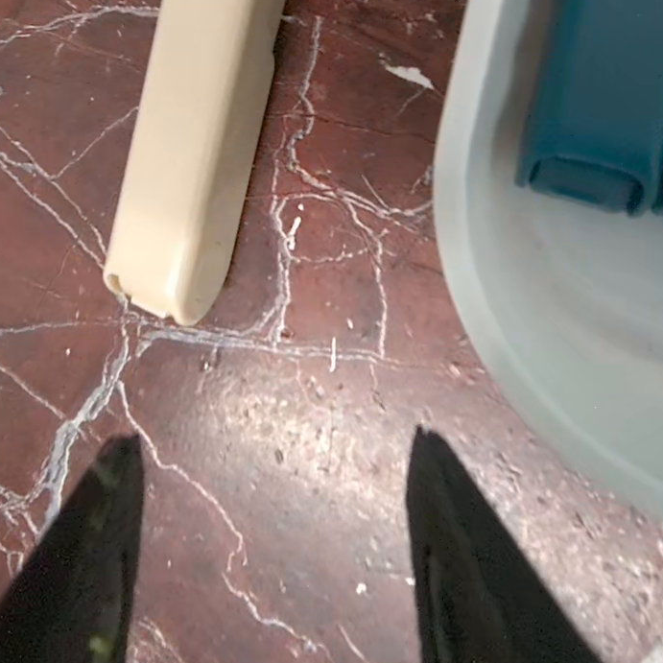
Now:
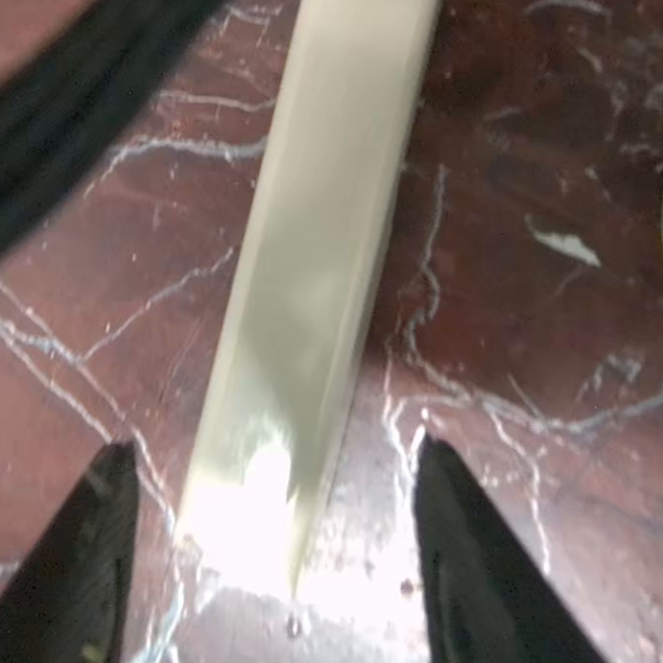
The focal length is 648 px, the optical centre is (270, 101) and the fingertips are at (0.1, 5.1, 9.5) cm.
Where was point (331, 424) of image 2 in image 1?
[213, 232]
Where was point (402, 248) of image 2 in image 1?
[287, 83]
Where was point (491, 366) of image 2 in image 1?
[349, 169]
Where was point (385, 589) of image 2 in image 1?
[270, 334]
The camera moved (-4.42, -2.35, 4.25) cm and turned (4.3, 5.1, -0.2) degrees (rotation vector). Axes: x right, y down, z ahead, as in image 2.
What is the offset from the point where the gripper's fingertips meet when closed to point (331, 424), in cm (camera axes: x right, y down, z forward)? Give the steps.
Same point in image 1: (213, 232)
Lens distortion: small
With the camera's turn undone = (213, 232) rotated by (-4.3, -5.1, 0.2) degrees = (152, 285)
Shift in x = 152 - 331 = -179 px
Pixels from centre = 152 - 270 = -118 px
Depth = (focal length * move right - pixels from centre * move ahead) / shift = (648 * (-4.42) - (-118) * 4.25) / (-179) = (-2864.16 - (-501.5)) / (-179) = -2362.66 / (-179) = 13.2 cm
Right of the camera ~ 1.2 cm
Down from the camera ~ 6.1 cm
Offset = (right, down, depth) - fingertips = (1.2, 6.1, 13.2) - (0.1, 5.1, 9.5) = (1.1, 1.0, 3.7) cm
Would the fingertips close on that exact spot? no
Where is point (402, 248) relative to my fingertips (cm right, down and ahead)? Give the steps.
Same point in image 1: (287, 83)
Lens distortion: small
With the camera's turn undone = (287, 83) rotated by (-4.3, -5.1, 0.2) degrees = (229, 132)
Shift in x = 229 - 402 = -173 px
Pixels from centre = 229 - 270 = -41 px
Depth = (focal length * move right - pixels from centre * move ahead) / shift = (648 * (-4.42) - (-41) * 4.25) / (-173) = (-2864.16 - (-174.25)) / (-173) = -2689.91 / (-173) = 15.5 cm
Right of the camera ~ 3.2 cm
Down from the camera ~ 3.3 cm
Offset = (right, down, depth) - fingertips = (3.2, 3.3, 15.5) - (0.1, 5.1, 9.5) = (3.1, -1.8, 6.0) cm
Would the fingertips close on that exact spot? no
